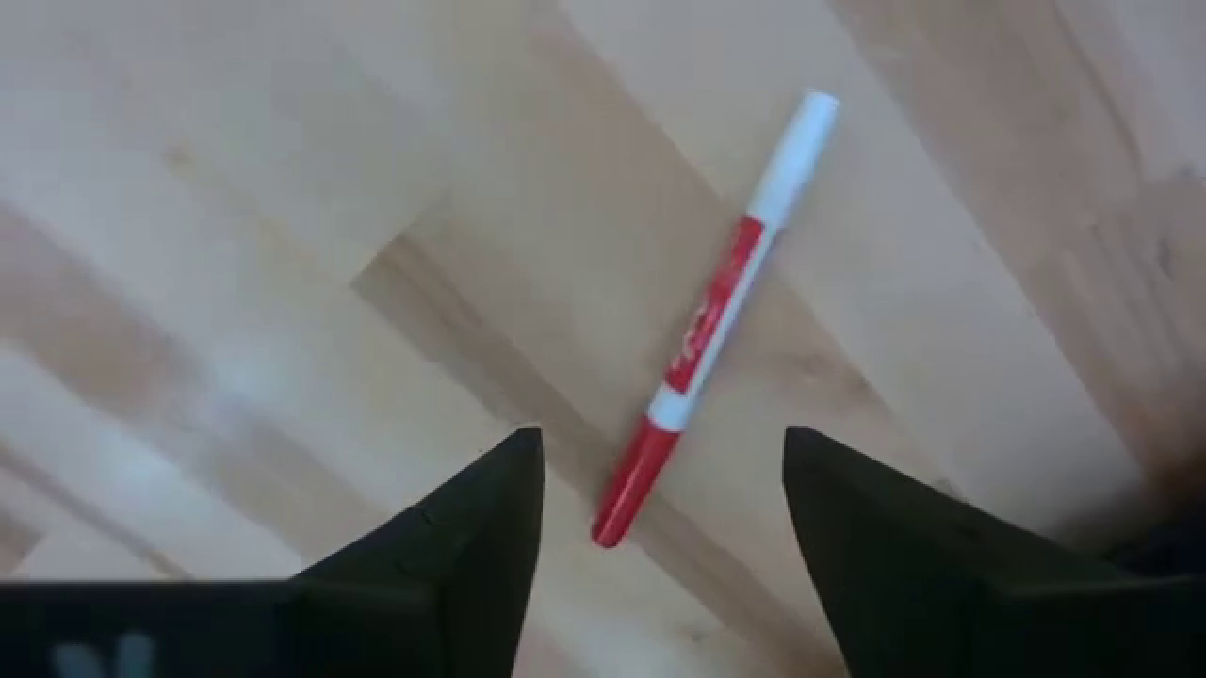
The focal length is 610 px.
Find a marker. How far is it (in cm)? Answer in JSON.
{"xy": [801, 144], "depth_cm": 13.8}
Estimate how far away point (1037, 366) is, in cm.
15.8
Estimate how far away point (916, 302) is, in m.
0.153
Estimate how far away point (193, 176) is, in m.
0.151
